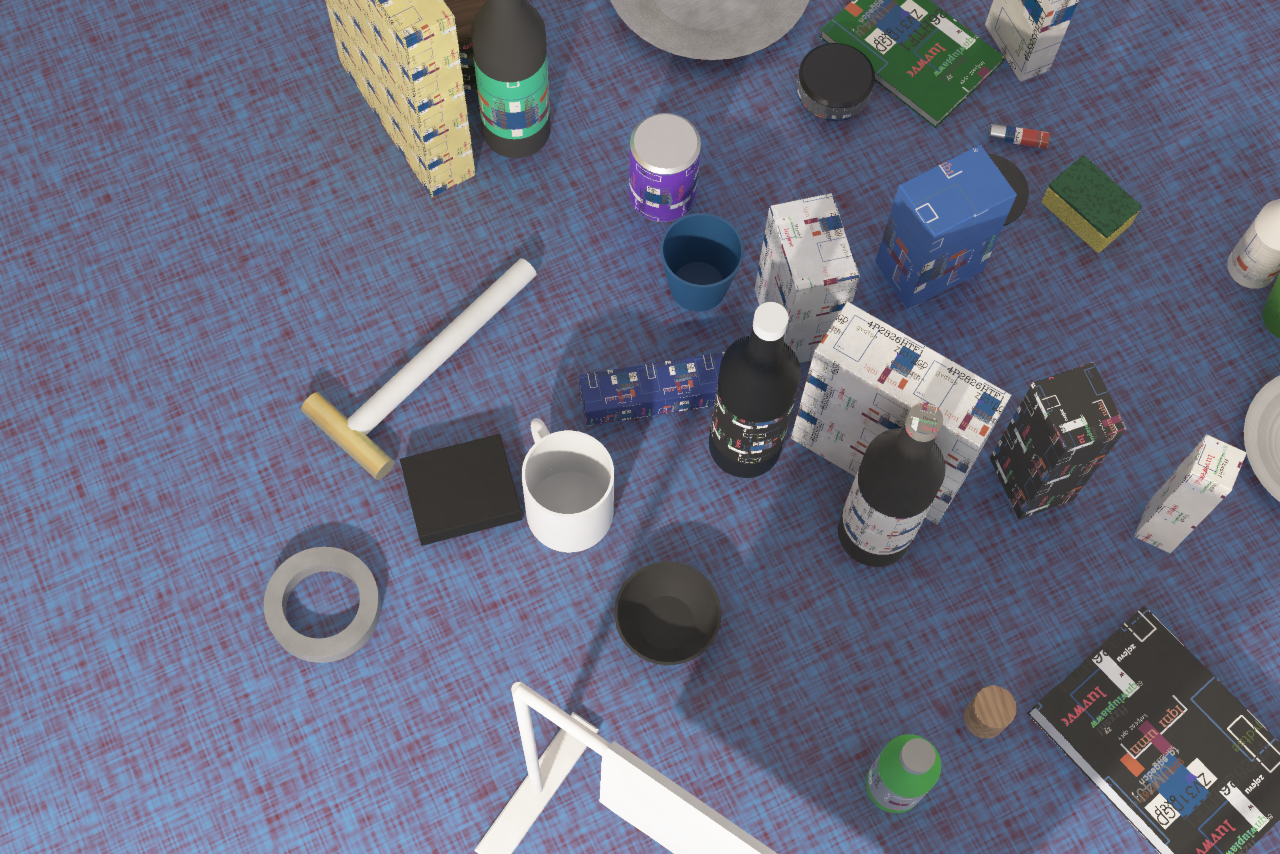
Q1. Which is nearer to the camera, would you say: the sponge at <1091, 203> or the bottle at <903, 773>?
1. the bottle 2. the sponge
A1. 1

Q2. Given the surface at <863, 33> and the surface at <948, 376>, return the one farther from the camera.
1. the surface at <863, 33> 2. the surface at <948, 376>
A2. 1

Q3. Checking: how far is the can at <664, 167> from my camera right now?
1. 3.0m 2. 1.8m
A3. 2

